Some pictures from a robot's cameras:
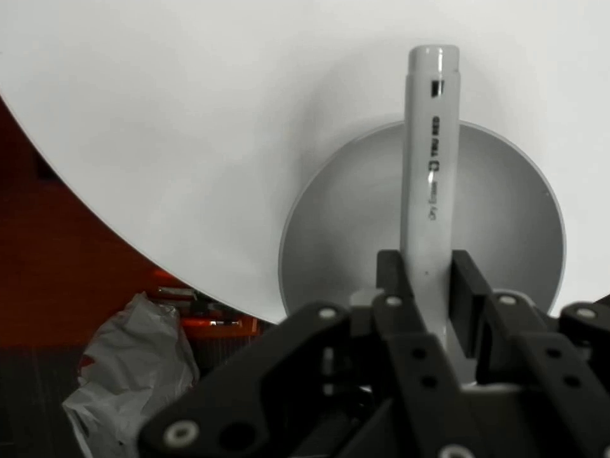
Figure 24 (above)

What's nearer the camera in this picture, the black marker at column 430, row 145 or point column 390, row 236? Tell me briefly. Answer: The black marker at column 430, row 145, by the look of it.
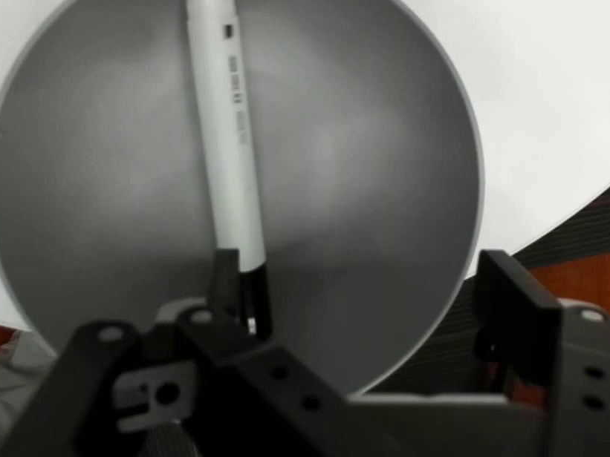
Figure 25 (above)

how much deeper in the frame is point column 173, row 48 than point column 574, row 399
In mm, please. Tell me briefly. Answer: I'd say 117 millimeters.
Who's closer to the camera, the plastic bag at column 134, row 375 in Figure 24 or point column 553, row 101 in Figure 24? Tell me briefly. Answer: It looks like point column 553, row 101 in Figure 24 is nearer.
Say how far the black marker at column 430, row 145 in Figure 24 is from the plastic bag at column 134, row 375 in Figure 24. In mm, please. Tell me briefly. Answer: Around 920 millimeters, point to point.
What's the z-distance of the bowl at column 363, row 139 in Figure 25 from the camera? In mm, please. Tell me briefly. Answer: It's 228 millimeters away.
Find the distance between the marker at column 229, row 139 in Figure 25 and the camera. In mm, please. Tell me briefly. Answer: 208 millimeters from the camera.
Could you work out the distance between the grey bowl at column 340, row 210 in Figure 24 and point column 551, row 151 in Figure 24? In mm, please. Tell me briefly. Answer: My estimate is 166 millimeters.
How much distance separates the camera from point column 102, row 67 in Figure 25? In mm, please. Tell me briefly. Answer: Somewhere near 187 millimeters.
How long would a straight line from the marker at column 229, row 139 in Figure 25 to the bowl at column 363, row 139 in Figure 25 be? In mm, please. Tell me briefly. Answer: That's roughly 57 millimeters.
